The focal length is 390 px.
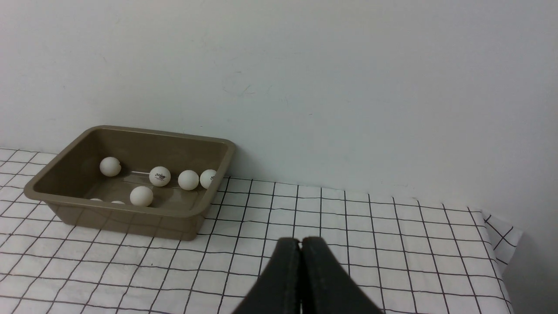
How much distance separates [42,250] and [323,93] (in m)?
0.533

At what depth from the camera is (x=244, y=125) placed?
2.471 feet

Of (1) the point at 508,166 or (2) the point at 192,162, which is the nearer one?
(1) the point at 508,166

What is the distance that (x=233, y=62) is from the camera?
679mm

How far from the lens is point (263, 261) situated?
0.646 meters

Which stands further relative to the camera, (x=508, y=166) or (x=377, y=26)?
(x=508, y=166)

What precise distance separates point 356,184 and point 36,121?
67.7cm

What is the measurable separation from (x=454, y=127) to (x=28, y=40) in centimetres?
77.4

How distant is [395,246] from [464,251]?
0.383ft

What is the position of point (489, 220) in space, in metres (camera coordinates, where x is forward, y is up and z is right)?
(0.775, -0.111, 0.393)

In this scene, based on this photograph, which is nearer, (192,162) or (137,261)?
(137,261)

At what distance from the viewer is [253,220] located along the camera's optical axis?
28.60 inches

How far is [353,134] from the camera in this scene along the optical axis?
724 mm

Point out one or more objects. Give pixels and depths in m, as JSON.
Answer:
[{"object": "bin", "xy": [165, 148], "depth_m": 0.794}]

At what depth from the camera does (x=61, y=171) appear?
70.9cm

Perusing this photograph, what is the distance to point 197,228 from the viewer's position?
2.157 ft

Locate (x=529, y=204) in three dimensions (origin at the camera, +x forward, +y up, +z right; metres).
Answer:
(0.750, -0.077, 0.456)

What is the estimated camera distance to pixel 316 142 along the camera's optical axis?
2.458ft
